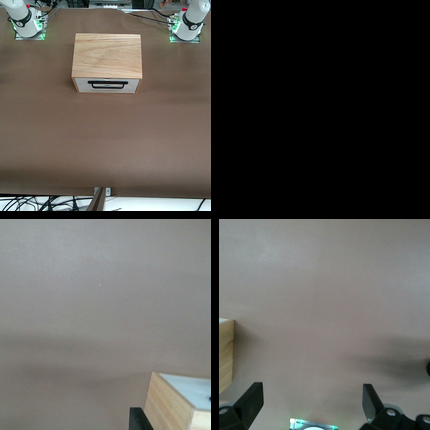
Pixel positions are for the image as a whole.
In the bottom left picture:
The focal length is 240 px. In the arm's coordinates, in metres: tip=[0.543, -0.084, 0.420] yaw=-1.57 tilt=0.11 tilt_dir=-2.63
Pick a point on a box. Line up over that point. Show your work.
Box: at (195, 418)
Where the gripper would land: (62, 317)
Gap right in the image ≈ 0.238 m
Gap up in the image ≈ -0.162 m
Image right, in the arm's axes = (cos(yaw), sin(yaw)) = (cos(-1.57), sin(-1.57)) = (0.001, -1.000)
Image up, in the arm's axes = (-sin(yaw), cos(yaw)) = (1.000, 0.001)
Move = gap right × image right + gap up × image up = 0.238 × (0.001, -1.000) + (-0.162) × (1.000, 0.001) = (-0.162, -0.238) m
Target = tip + move = (0.543, -0.084) + (-0.162, -0.238) = (0.381, -0.322) m
Length of the move = √((-0.162)² + (-0.238)²) = 0.288 m
Already lined up (within 0.02 m)? 0.288 ≥ 0.02, so no
